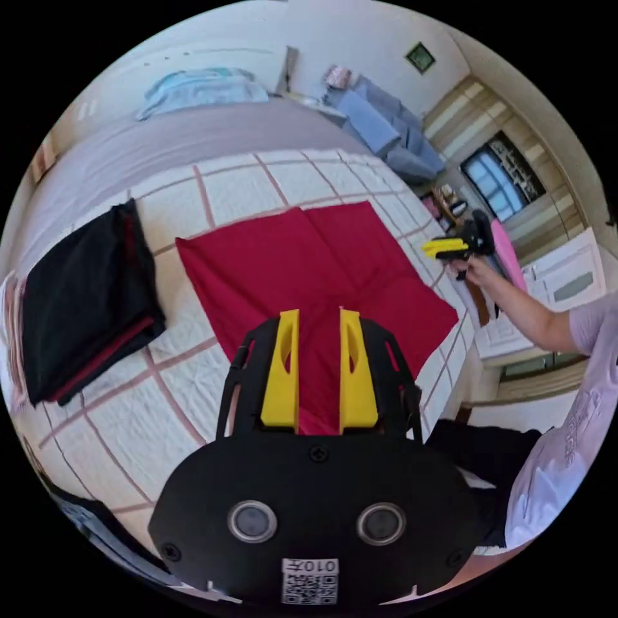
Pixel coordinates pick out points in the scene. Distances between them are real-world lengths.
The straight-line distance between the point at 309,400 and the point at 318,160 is 27.5 in.
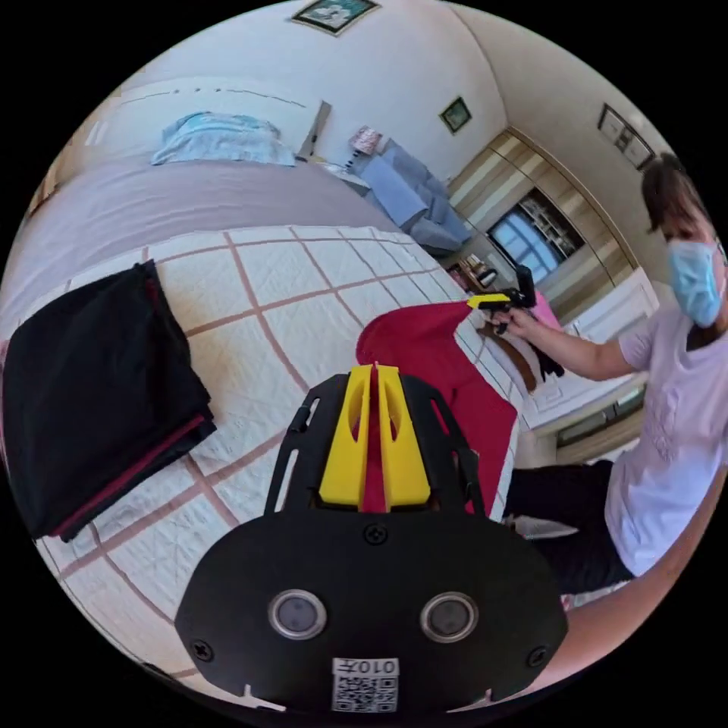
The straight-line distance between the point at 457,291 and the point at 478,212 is 124.2 in.
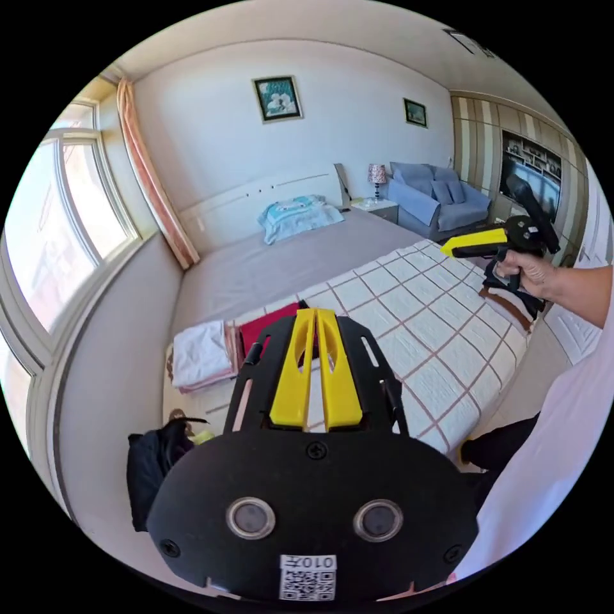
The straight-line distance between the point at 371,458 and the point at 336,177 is 94.7 in.
